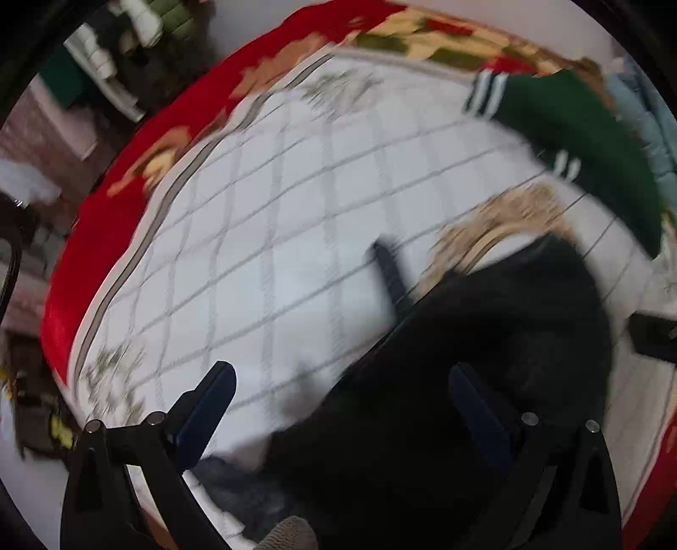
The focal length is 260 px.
Distance of the spot at pixel (258, 366) from the lens? Use a full sentence.
From where the picture was taken, the spot at pixel (258, 366) is about 202 mm away.
The spot at pixel (216, 94) is less than 640 mm from camera, true?
Yes
Estimate the distance between the camera and the spot at pixel (203, 232). Use a full sentence.
The camera's distance to the spot at pixel (203, 232) comes out to 256 mm.
What is the direct line distance between the spot at pixel (282, 428) and the spot at pixel (292, 357)? Use a full sentence.
The Euclidean distance from the spot at pixel (282, 428) to the spot at pixel (292, 357) measures 60 mm.
How far back from the lens is the spot at pixel (445, 192)? Use a full sentence.
From the lens, the spot at pixel (445, 192) is about 235 mm away.
